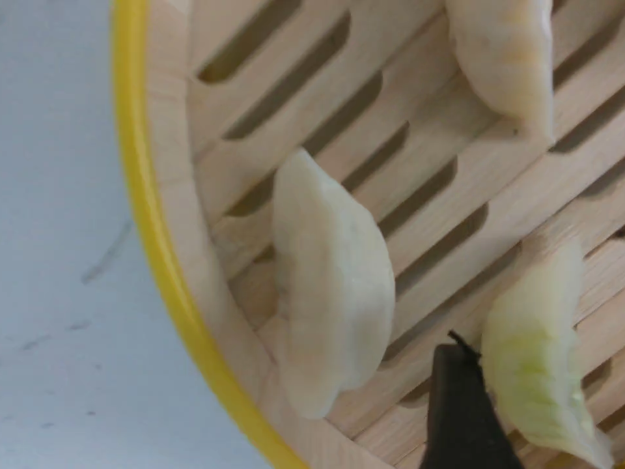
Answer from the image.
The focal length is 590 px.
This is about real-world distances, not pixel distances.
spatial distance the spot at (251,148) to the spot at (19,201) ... 8.0 cm
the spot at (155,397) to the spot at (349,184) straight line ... 9.9 cm
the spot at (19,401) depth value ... 19.5 cm
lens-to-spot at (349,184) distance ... 15.0 cm
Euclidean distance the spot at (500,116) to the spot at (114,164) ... 11.0 cm
